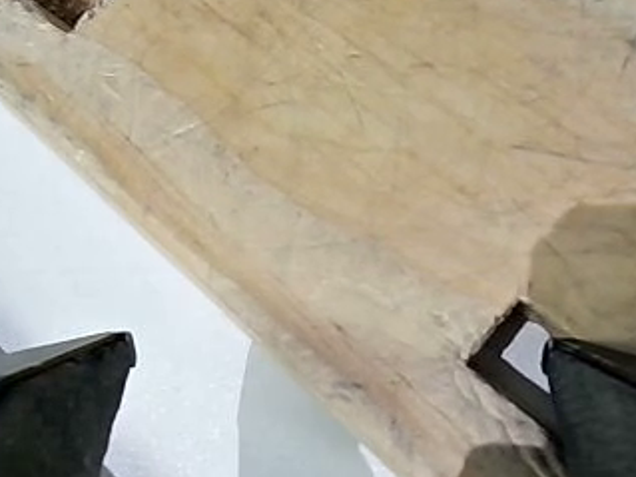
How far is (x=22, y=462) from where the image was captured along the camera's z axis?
71 millimetres

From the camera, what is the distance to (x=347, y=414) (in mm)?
96

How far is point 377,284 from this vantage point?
0.335ft

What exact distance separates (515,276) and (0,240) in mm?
127

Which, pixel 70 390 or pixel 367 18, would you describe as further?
pixel 367 18

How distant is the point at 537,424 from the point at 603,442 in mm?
12

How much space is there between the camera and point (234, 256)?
111 millimetres

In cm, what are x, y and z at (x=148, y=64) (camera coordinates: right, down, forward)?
(-3.4, -3.4, 13.1)

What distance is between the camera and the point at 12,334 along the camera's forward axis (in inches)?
5.73

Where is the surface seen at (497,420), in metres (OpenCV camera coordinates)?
(0.028, 0.028, 0.090)

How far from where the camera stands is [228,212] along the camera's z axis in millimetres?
115

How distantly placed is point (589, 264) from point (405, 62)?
0.166ft

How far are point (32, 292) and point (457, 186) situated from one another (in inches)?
4.13

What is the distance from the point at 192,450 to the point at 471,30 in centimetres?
10.0

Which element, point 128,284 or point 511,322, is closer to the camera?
point 511,322

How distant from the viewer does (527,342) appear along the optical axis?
0.098 metres

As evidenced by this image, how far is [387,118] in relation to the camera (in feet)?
0.371

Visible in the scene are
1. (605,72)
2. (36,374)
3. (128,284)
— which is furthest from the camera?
(128,284)

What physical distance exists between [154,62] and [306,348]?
0.222ft

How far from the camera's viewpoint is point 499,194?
10.1 centimetres

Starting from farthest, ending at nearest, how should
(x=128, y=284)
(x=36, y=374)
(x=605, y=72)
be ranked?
1. (x=128, y=284)
2. (x=605, y=72)
3. (x=36, y=374)

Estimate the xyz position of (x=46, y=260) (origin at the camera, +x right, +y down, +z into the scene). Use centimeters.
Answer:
(-6.6, 0.6, 15.2)

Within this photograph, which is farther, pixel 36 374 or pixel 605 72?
pixel 605 72
